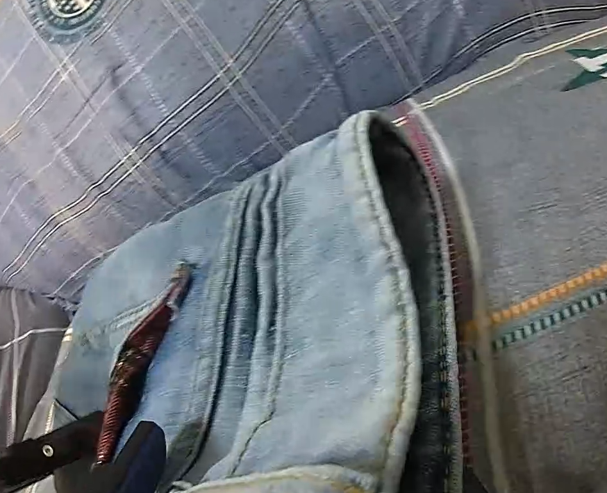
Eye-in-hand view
Q: i need the depth for the surface at column 70, row 194
(Unit: millimetres) A rough figure will do. Use a full sentence.
A: The distance from the camera to the surface at column 70, row 194 is 473 mm.
Q: What is the Euclidean distance between the surface at column 142, row 36 and the surface at column 122, row 194 (millimetres)? A rough figure will do. Use a full sentence.
A: A string stretched from the surface at column 142, row 36 to the surface at column 122, row 194 would measure 201 mm.
Q: In this picture, how far from the camera is the surface at column 122, row 194 (millimetres)? A rough figure will do. Use a full sentence.
A: In this image, the depth of the surface at column 122, row 194 is roughly 456 mm.
Q: At what distance from the camera does the surface at column 281, row 3 appear (millimetres)? A rough figure will do. Use a full sentence.
A: The camera depth at the surface at column 281, row 3 is 301 mm.
Q: Which is the far one, the surface at column 293, row 54 or the surface at column 45, row 136? Use a full sentence.
A: Ranking the surface at column 293, row 54 and the surface at column 45, row 136 by depth, the farther comes out as the surface at column 45, row 136.
Q: What's the z-distance of the surface at column 13, row 104 from the camera (millimetres)? A rough figure will do. Use a full sentence.
A: The z-distance from the camera to the surface at column 13, row 104 is 417 mm.
Q: Estimate how far from the lens the surface at column 142, row 36 is. (Unit: millimetres) A rough figure will do. Use a full sentence.
A: The camera sees the surface at column 142, row 36 at a depth of 338 mm.
Q: So how far is the surface at column 293, row 54 from the surface at column 13, row 104 (millimetres)? A rough figure will do. Use a full sentence.
A: The surface at column 293, row 54 and the surface at column 13, row 104 sit about 392 mm from each other.
